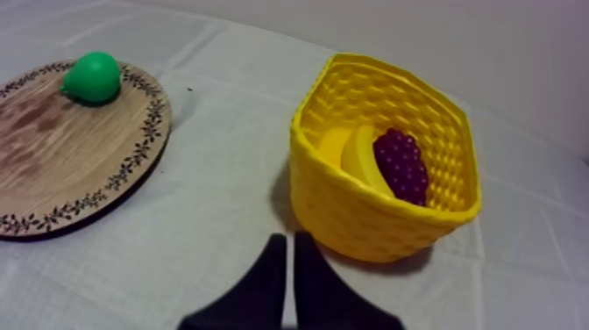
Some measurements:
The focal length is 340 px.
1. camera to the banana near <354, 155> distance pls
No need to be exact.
about 15 inches
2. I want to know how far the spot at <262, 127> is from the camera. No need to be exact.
about 16 inches
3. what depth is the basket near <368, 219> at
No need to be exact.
about 10 inches
